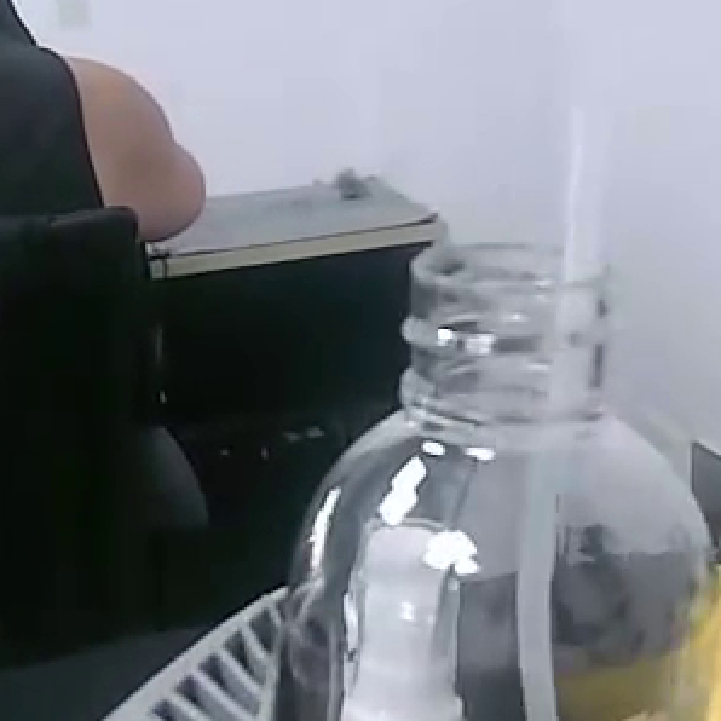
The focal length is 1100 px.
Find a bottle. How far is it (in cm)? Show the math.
Position in the image: (603, 671)
Edge pixels: (292, 592), (713, 641)
Apparent size = sqrt((713 - 292)^2 + (641 - 592)^2) = 424 px
Actual size: about 4.1 cm
Depth = focal length * actual size / apparent size = 1100 * 4.1 / 424 = 10.6 cm
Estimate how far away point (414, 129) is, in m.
1.720
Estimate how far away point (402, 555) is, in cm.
10.1
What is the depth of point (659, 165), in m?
1.526
